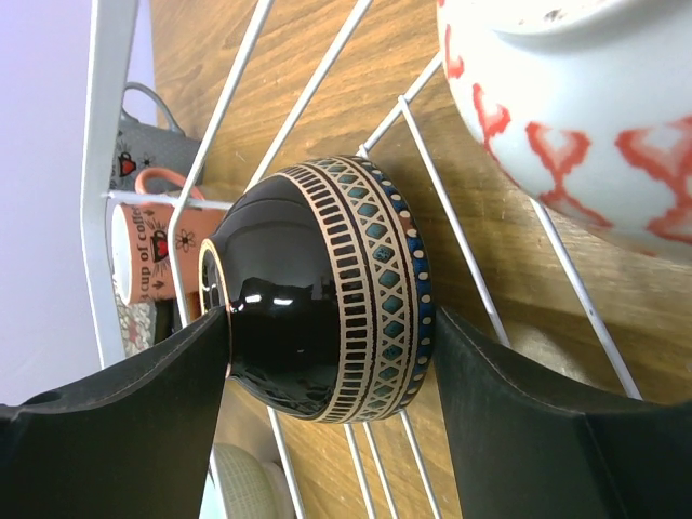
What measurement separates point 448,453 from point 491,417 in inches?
4.34

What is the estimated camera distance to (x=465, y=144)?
0.531 feet

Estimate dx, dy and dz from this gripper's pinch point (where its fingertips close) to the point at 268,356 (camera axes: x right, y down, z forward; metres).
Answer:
(-0.019, 0.010, -0.017)

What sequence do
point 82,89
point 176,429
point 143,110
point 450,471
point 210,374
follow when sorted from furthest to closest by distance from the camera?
point 143,110 > point 82,89 > point 450,471 > point 210,374 > point 176,429

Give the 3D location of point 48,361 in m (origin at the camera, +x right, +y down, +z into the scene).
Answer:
(-0.384, 0.127, 0.535)

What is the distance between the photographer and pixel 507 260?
0.15 metres

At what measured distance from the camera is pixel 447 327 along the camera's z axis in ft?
0.41

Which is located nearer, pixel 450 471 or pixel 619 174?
pixel 619 174

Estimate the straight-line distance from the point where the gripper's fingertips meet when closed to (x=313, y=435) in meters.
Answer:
0.16

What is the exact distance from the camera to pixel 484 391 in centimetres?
9.0

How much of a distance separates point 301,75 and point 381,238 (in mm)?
161

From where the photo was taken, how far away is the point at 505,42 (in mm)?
65

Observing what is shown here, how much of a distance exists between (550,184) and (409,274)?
61 millimetres

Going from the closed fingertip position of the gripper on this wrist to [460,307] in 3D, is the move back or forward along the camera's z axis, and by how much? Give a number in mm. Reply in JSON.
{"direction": "forward", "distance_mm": 22}

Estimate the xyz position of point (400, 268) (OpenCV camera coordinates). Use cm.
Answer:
(1.6, 0.2, 13.1)

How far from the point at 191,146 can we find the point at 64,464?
36.9 cm

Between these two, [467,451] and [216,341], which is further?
[216,341]

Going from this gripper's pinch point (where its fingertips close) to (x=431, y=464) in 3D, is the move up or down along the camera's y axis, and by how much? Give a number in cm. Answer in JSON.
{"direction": "down", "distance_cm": 7.2}

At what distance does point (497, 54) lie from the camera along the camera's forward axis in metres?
0.07

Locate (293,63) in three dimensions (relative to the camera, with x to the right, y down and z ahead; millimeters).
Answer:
(-33, -120, 255)

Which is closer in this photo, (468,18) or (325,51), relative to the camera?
(468,18)

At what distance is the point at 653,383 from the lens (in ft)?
0.39

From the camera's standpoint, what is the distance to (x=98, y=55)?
0.12m

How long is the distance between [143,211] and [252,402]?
17.7cm

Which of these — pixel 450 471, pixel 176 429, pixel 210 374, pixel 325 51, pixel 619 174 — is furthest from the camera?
pixel 325 51

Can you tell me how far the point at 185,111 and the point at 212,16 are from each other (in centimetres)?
10.7

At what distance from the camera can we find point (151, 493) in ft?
0.29
